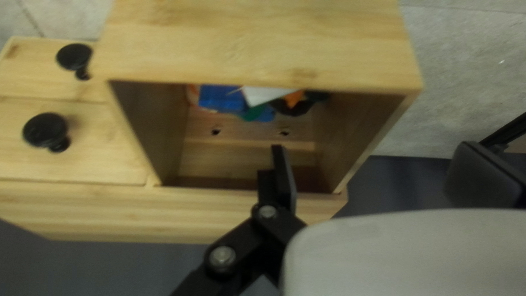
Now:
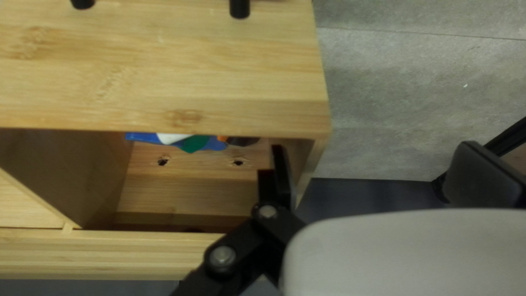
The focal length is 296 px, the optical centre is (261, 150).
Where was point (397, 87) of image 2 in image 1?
[436, 62]
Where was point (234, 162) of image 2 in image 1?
[281, 132]
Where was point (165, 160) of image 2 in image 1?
[218, 130]
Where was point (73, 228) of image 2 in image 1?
[154, 184]
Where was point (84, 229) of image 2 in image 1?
[164, 185]
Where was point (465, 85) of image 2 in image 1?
[501, 61]
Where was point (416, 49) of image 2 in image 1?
[461, 25]
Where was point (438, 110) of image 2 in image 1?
[471, 86]
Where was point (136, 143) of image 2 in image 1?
[191, 114]
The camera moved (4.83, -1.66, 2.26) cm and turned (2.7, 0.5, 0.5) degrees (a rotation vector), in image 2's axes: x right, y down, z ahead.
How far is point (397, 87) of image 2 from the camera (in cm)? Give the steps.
Same point in image 1: (436, 62)
Lens distortion: small
With the camera's turn undone = (436, 62) rotated by (-2.7, -0.5, -0.5) degrees = (430, 76)
Shift in x = 430 − 397 = 33 px
Pixels from centre = 430 − 261 = 169 px
Depth = (focal length × move right − pixels from centre × move ahead) ÷ shift = (296 × 4.83 − 169 × 2.26) ÷ 33 = (1429.68 − 381.94) ÷ 33 = 1047.74 ÷ 33 = 31.7 cm
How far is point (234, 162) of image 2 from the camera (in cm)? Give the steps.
Same point in image 1: (281, 132)
Lens distortion: small
With the camera's turn undone = (281, 132) rotated by (-2.7, -0.5, -0.5) degrees = (278, 146)
Shift in x = 278 − 234 = 44 px
Pixels from centre = 278 − 261 = 17 px
Depth = (focal length × move right − pixels from centre × move ahead) ÷ shift = (296 × 4.83 − 17 × 2.26) ÷ 44 = (1429.68 − 38.42) ÷ 44 = 1391.26 ÷ 44 = 31.6 cm
